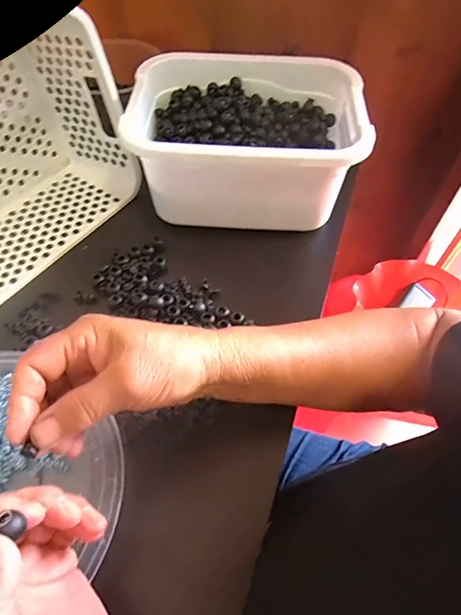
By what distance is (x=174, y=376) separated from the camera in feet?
0.814

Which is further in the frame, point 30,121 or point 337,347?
point 30,121

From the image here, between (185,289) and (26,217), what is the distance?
9.20 inches

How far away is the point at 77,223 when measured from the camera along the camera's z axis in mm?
495

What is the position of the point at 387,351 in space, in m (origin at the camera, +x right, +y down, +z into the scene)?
(0.119, 0.034, 0.310)

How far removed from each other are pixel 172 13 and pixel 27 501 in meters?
0.706

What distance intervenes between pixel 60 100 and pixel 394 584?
0.622m

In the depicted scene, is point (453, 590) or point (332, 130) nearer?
point (453, 590)

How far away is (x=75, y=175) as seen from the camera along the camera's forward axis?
547 millimetres

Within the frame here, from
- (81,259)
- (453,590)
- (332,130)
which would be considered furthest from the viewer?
(332,130)

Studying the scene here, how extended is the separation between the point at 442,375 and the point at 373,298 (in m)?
0.453

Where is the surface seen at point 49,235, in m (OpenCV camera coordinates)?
(-0.215, -0.086, 0.486)

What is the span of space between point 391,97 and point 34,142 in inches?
23.34

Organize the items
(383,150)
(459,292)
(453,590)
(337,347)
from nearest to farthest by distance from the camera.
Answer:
1. (337,347)
2. (453,590)
3. (459,292)
4. (383,150)

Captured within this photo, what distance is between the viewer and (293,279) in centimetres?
54.1

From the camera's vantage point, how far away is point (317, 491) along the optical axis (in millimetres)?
414

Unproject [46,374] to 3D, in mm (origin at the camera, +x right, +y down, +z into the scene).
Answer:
(-107, 39, 239)

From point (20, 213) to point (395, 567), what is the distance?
0.560m

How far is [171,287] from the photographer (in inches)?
17.26

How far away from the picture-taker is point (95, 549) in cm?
29.7

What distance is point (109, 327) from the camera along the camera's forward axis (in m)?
0.249

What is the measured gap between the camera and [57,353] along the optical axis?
24.0 centimetres

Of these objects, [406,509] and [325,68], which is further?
[325,68]
